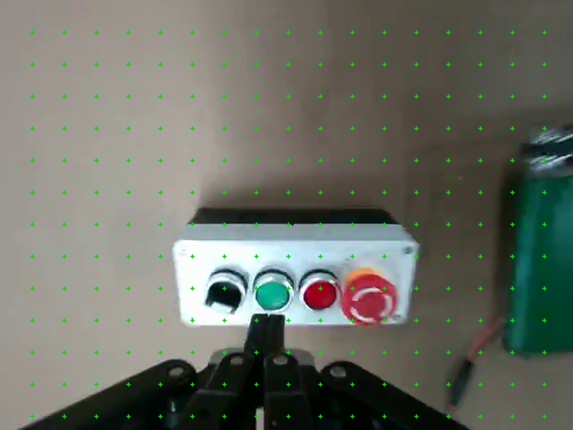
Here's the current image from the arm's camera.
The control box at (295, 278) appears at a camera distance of 24.8 cm.
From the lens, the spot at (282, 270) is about 24.6 cm away.
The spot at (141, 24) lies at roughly 24.6 cm from the camera.
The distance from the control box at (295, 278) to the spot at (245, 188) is 9.1 cm.
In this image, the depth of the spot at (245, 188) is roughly 29.2 cm.
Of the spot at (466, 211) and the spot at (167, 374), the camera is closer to the spot at (167, 374).
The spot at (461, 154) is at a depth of 28.7 cm.
